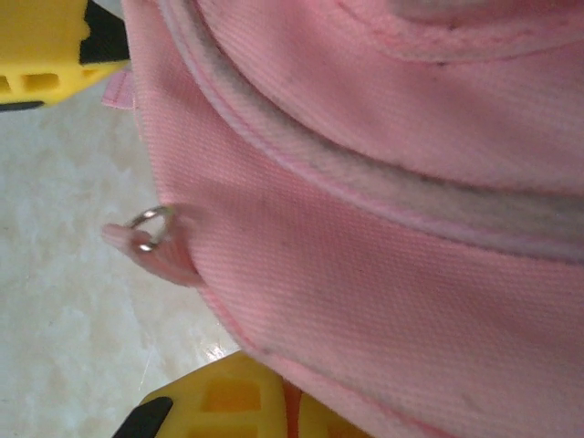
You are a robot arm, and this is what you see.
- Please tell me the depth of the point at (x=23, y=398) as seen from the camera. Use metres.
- The depth is 0.199 metres.
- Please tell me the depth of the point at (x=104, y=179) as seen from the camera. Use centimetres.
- Around 21.7 centimetres.
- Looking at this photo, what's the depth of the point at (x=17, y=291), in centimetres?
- It's 22.0 centimetres away.
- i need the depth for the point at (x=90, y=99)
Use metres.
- It's roughly 0.238 metres from the lens.
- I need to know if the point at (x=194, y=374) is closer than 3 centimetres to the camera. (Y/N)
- N
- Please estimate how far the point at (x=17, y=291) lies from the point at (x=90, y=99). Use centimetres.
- Looks like 13.2 centimetres.
